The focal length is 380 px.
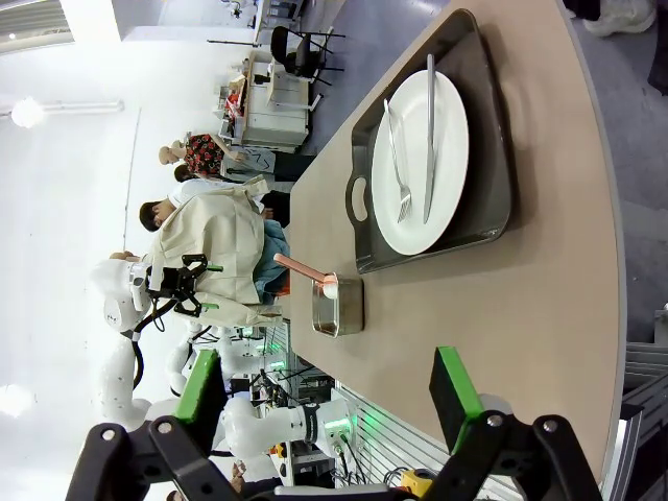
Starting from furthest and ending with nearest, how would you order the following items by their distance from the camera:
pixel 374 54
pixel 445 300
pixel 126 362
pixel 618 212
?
pixel 374 54 > pixel 126 362 > pixel 445 300 > pixel 618 212

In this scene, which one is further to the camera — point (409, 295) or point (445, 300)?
point (409, 295)

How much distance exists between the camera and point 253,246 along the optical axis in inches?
74.66

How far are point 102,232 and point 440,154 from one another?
13.511ft

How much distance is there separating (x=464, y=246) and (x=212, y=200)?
5.697 ft

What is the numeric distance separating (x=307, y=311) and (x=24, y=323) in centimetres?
403.9

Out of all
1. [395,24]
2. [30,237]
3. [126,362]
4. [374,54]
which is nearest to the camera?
[126,362]

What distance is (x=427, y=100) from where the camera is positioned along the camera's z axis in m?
0.478

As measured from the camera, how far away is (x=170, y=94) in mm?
3842

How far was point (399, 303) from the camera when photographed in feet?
1.935

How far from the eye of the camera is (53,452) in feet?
10.413

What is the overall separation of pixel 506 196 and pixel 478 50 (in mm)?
182

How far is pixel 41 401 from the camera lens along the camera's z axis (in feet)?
10.498

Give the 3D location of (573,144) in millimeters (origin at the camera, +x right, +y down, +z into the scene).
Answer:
(212, -100, 279)

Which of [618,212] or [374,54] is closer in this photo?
[618,212]

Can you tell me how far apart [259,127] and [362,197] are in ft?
11.413

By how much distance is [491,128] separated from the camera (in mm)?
383

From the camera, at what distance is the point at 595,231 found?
0.262 metres

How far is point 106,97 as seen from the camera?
359.0 cm

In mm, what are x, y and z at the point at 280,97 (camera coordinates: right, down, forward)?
(-602, -1763, 3914)

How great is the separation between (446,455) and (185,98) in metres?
4.445

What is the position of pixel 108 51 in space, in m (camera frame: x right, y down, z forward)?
(-2.458, -2.227, 3.150)
